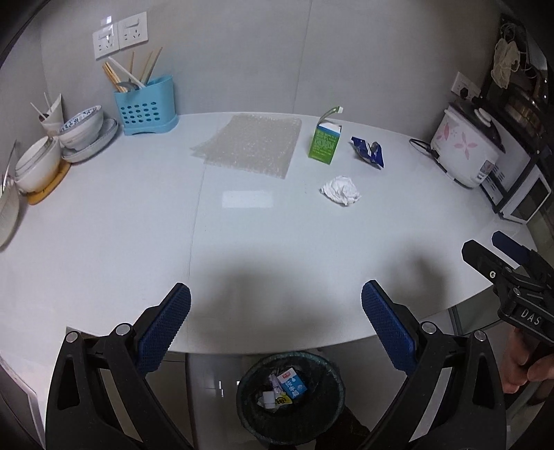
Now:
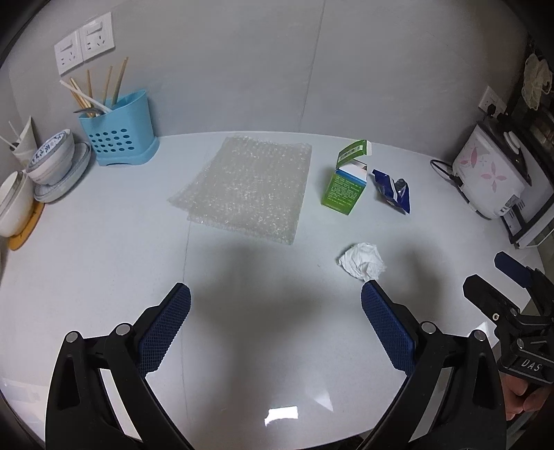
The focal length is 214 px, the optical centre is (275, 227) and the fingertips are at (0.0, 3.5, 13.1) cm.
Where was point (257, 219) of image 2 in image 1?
[257, 163]
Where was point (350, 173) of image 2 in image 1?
[328, 128]
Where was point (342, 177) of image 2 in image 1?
[321, 131]
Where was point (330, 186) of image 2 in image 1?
[313, 140]
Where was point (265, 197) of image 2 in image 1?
[264, 150]
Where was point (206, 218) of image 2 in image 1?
[218, 162]
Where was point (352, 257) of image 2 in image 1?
[331, 185]
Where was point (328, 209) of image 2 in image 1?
[314, 160]
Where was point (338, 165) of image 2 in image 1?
[318, 123]
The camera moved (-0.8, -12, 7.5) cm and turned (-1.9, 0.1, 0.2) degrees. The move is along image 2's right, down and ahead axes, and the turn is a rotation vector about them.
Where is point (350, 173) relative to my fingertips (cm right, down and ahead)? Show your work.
In image 1: (328, 128)
Lens distortion: too large to triangulate
Depth ≈ 27.1 cm
Right of the camera ≈ 10.3 cm
Down from the camera ≈ -7.3 cm
From the fingertips = (right, down, depth) - fingertips = (10.3, -7.3, 27.1) - (0.0, 3.5, 13.1) = (10.3, -10.8, 14.0) cm
Between the fingers? no
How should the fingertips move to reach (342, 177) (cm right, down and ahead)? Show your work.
In image 1: (321, 131)
Lens distortion: too large to triangulate
Depth ≈ 27.7 cm
Right of the camera ≈ 9.2 cm
Down from the camera ≈ -6.9 cm
From the fingertips = (right, down, depth) - fingertips = (9.2, -6.9, 27.7) - (0.0, 3.5, 13.1) = (9.2, -10.4, 14.6) cm
Between the fingers? no
